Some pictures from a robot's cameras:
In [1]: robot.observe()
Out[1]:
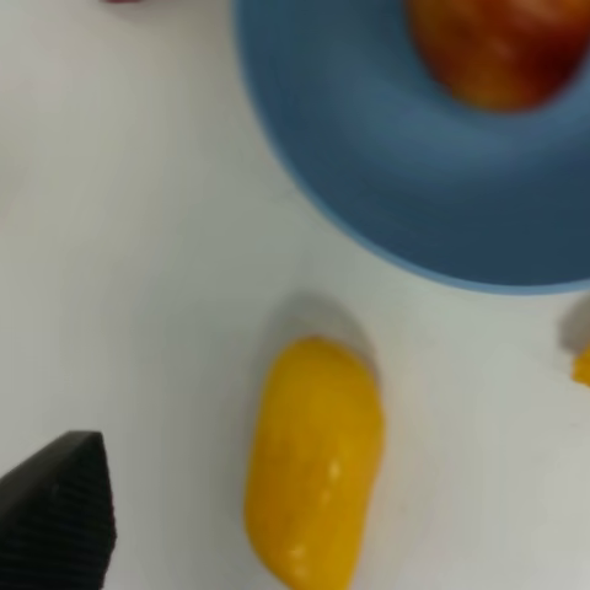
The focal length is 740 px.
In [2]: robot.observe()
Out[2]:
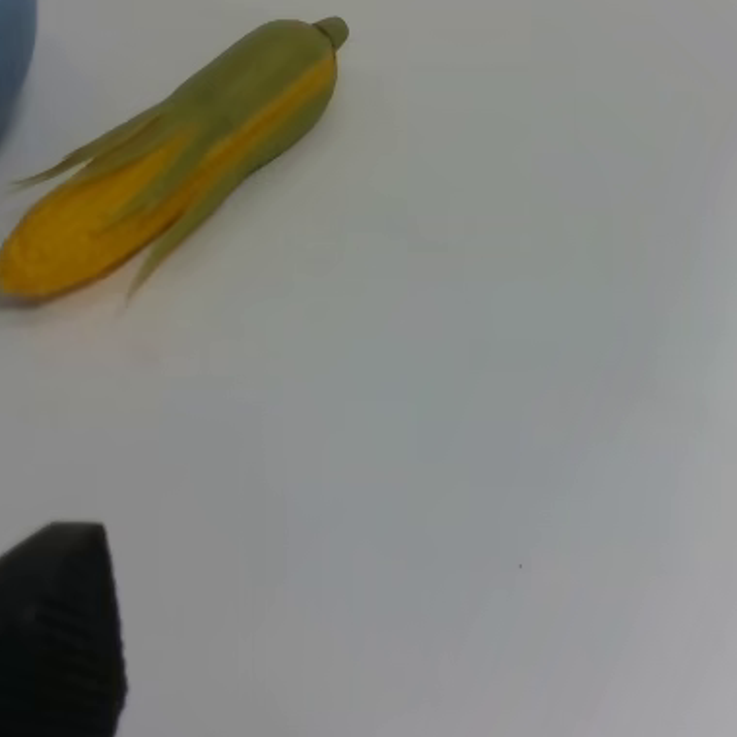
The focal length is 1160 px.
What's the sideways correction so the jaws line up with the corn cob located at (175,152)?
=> Left: 5.8 inches.
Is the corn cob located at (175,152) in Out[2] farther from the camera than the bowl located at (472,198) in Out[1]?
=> Yes.
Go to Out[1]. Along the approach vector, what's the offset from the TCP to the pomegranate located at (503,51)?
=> 7.4 inches.
